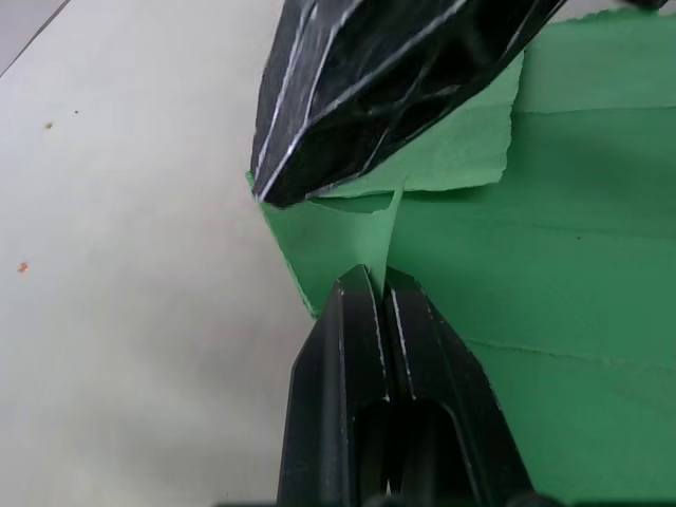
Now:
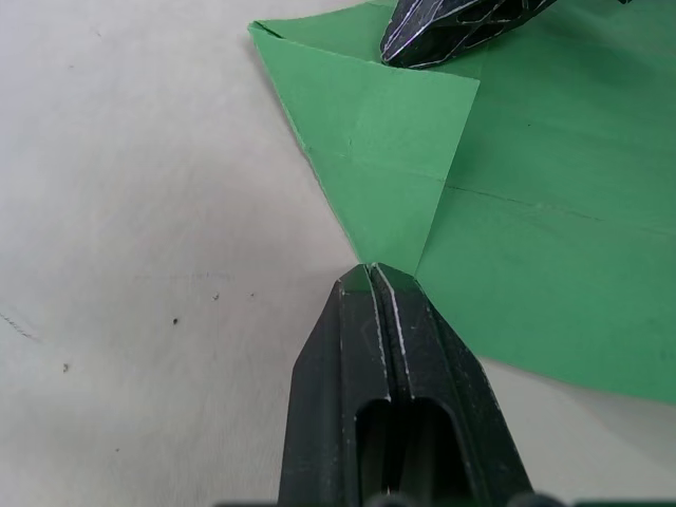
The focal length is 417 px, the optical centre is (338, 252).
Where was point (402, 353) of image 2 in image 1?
on the gripper
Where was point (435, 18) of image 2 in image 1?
moved
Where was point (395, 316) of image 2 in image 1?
on the gripper
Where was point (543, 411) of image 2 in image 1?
out of view
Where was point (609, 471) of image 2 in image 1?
out of view
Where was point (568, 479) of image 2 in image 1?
out of view
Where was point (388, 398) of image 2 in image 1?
on the gripper
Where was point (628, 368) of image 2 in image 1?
out of view
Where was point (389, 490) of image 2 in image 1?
on the gripper
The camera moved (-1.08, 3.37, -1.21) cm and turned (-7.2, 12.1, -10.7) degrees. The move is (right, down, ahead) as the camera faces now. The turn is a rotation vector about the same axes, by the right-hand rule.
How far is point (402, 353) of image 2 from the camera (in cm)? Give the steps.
Match in image 1: it moves with the camera, so can't triangulate
Depth ≈ 6.3 cm
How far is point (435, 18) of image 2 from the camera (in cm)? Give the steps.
Match in image 1: it moved, so can't triangulate
Depth ≈ 10.9 cm
